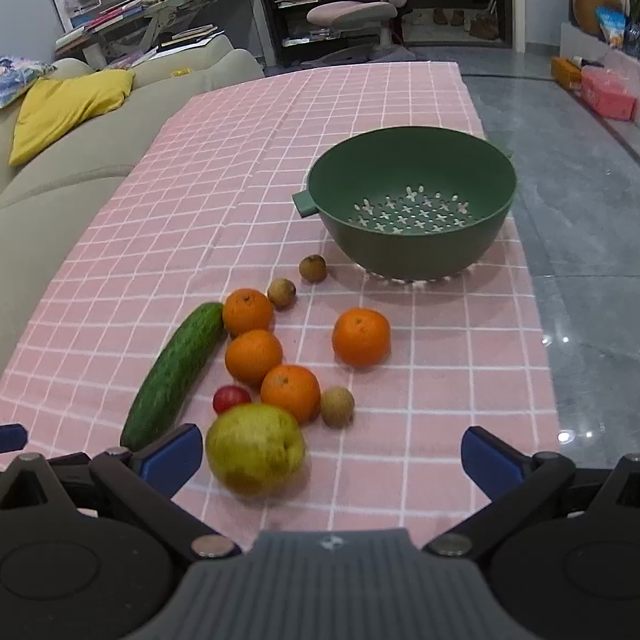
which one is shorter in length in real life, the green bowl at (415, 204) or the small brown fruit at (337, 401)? the small brown fruit
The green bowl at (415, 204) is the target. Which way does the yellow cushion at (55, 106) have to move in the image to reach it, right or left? right
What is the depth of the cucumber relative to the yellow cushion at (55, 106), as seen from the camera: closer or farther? closer
